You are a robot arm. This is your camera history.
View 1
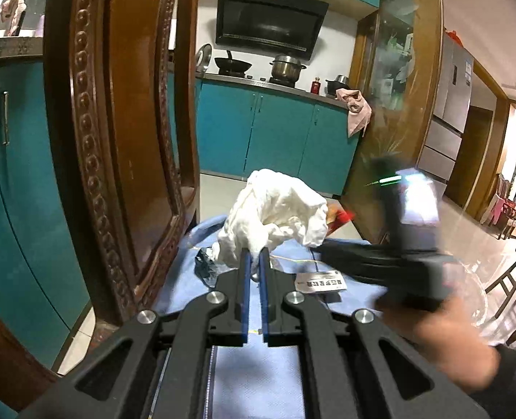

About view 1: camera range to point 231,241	12.8 centimeters
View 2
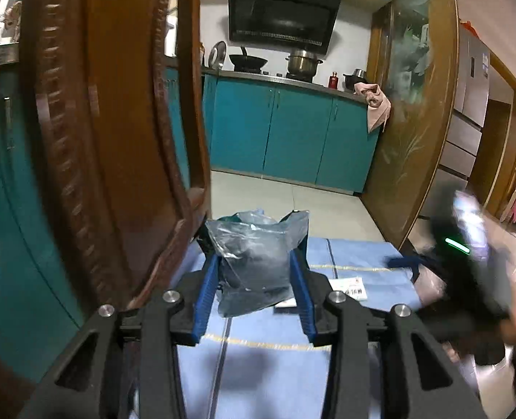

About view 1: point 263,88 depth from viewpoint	140.1 centimeters
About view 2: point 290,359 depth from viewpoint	21.7 centimeters
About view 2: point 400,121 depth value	119.2 centimeters
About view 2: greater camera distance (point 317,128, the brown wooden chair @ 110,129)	point 317,128
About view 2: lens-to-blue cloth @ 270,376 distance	19.7 centimeters
